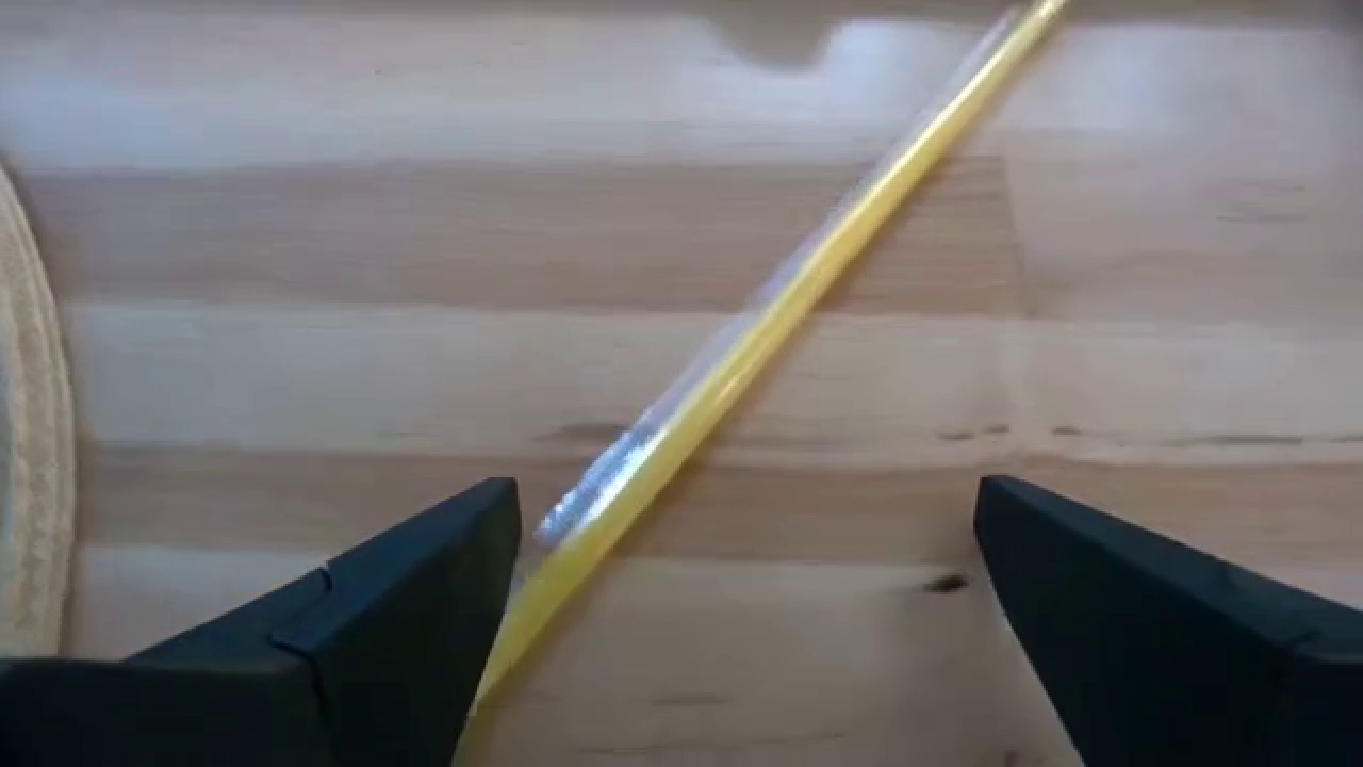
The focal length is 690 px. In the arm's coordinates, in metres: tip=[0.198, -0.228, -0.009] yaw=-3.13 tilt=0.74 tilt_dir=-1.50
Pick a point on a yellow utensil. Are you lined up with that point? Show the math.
Yellow utensil: pixel (778, 320)
Spot straight below the gripper: (759, 509)
Offset right in the image ~ 0.004 m
Offset up in the image ~ 0.034 m
Image right, in the arm's axes = (cos(yaw), sin(yaw)) = (cos(-3.13), sin(-3.13)) = (-1.000, -0.012)
Image up, in the arm's axes = (-sin(yaw), cos(yaw)) = (0.012, -1.000)
Move = offset right * image right + offset up * image up = 0.004 * (-1.000, -0.012) + 0.034 * (0.012, -1.000) = (-0.004, -0.034) m
New position = tip + move = (0.198, -0.228) + (-0.004, -0.034) = (0.194, -0.262) m
Length of the move = sqrt((-0.004)**2 + (-0.034)**2) = 0.034 m
Lined up (within 0.02 m)? 0.034 >= 0.02, so no
